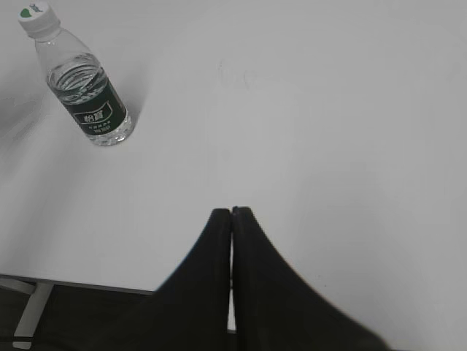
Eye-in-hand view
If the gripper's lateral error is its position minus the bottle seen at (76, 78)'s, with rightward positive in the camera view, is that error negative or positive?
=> positive
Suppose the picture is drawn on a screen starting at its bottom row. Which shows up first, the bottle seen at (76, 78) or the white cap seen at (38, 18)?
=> the bottle
